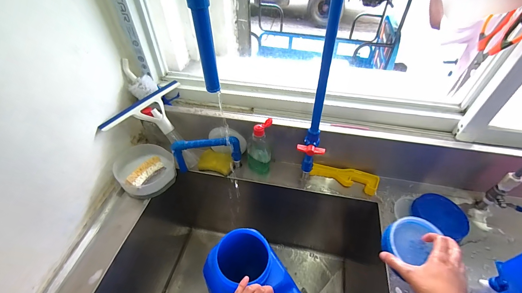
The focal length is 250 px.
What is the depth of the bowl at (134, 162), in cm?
70.4
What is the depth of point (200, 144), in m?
0.698
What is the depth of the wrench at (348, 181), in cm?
71.7
